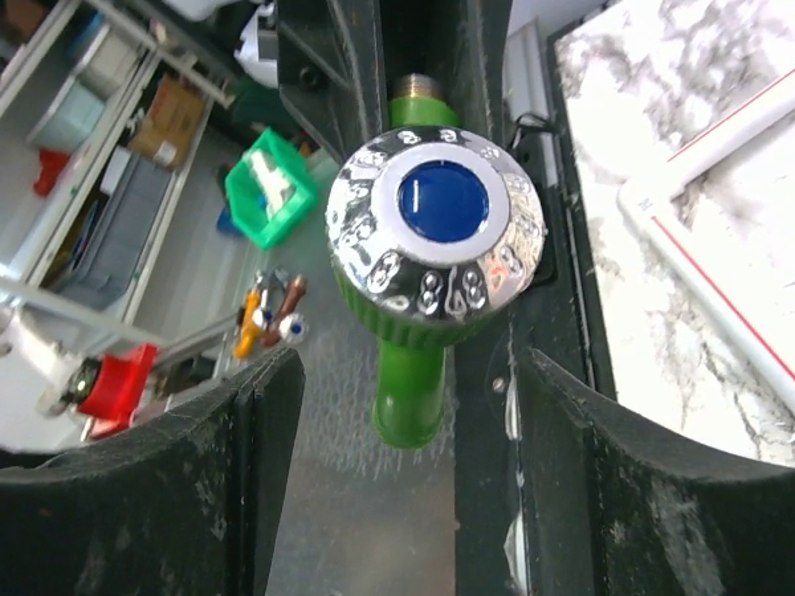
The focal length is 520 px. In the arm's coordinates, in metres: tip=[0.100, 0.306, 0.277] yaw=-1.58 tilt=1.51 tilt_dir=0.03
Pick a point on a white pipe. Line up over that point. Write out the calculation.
White pipe: at (782, 352)
Spot straight below the gripper: (683, 520)
Error right in the picture ≈ 0.086 m
Error up in the picture ≈ 0.075 m
Picture right, in the arm's axes = (cos(yaw), sin(yaw)) = (cos(-1.58), sin(-1.58)) = (-0.009, -1.000)
Picture up, in the arm's axes = (-sin(yaw), cos(yaw)) = (1.000, -0.009)
Move = error right · picture right + error up · picture up = 0.086 · (-0.009, -1.000) + 0.075 · (1.000, -0.009) = (0.074, -0.087) m
New position = tip + move = (0.100, 0.306) + (0.074, -0.087) = (0.174, 0.219) m
Distance to move = √(0.074² + (-0.087)²) = 0.114 m
Lined up to begin with (within 0.02 m)? 0.114 ≥ 0.02, so no
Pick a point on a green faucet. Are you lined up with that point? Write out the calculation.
Green faucet: at (437, 224)
Spot straight below the gripper: (683, 520)
Error right in the picture ≈ 0.049 m (as if seen from straight overhead; perspective puts the point's pixel left of the landing spot)
Error up in the picture ≈ -0.014 m (as if seen from straight overhead; perspective puts the point's pixel above the landing spot)
Picture right, in the arm's axes = (cos(yaw), sin(yaw)) = (cos(-1.58), sin(-1.58)) = (-0.009, -1.000)
Picture up, in the arm's axes = (-sin(yaw), cos(yaw)) = (1.000, -0.009)
Move = error right · picture right + error up · picture up = 0.049 · (-0.009, -1.000) + (-0.014) · (1.000, -0.009) = (-0.014, -0.049) m
New position = tip + move = (0.100, 0.306) + (-0.014, -0.049) = (0.086, 0.257) m
Distance to move = √((-0.014)² + (-0.049)²) = 0.051 m
Lined up (within 0.02 m)? 0.051 ≥ 0.02, so no
